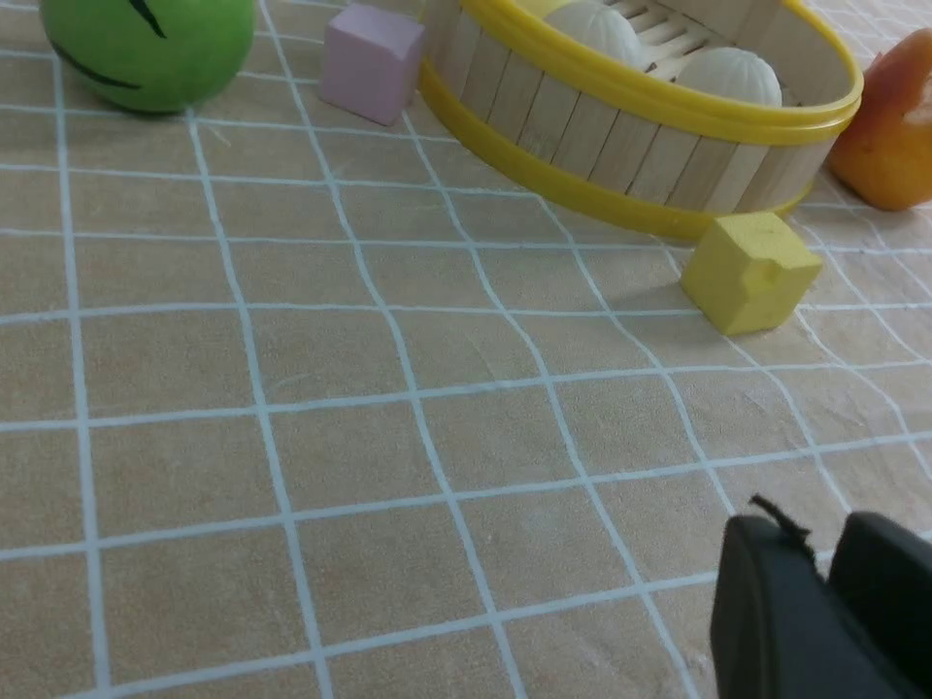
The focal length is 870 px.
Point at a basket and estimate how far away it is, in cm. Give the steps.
Position in the image: (660, 156)
Edges: (440, 119), (849, 119)
Span in pixels = 849 − 440 = 409 px
Actual span ≈ 18.2 cm
Depth = focal length × actual span / span in pixels = 870 × 18.2 / 409 = 38.7 cm
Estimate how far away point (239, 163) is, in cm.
33.7
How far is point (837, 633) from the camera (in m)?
0.089
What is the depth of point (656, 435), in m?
0.301
